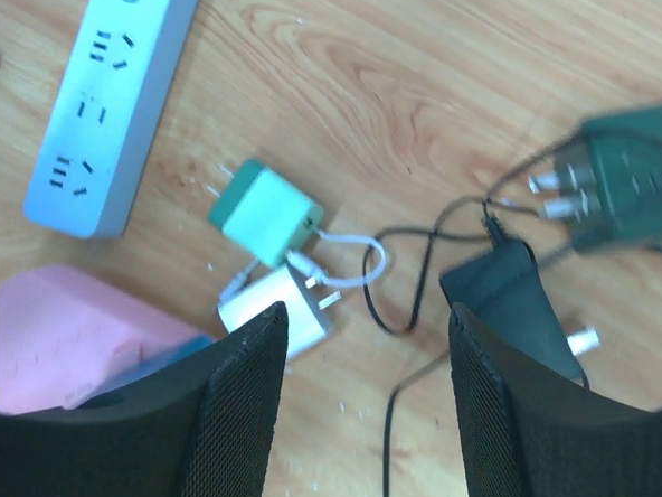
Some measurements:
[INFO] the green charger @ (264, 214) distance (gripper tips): 4.4 inches.
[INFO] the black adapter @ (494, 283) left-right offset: Right: 2.2 inches.
